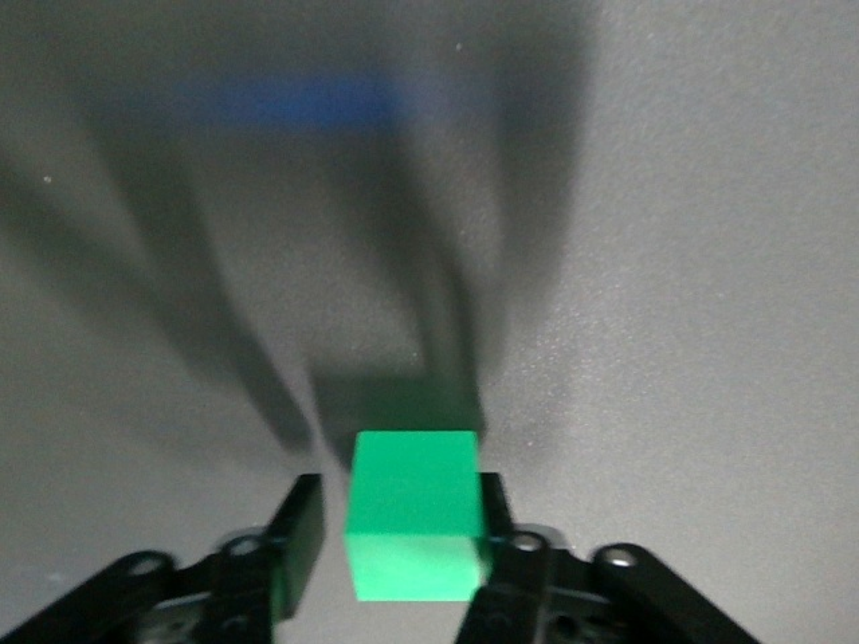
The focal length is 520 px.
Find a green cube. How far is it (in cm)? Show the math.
Pixel: (414, 515)
Endpoints: (414, 431), (416, 602)
Size in the image = √((416 − 414)² + (602 − 431)²) = 171 px
Real size ≈ 4.7 cm
Depth = focal length × real size ÷ size in the image = 520 × 4.7 ÷ 171 = 14.3 cm
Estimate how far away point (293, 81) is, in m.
0.10
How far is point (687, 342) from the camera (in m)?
0.13
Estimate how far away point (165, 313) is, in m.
0.13
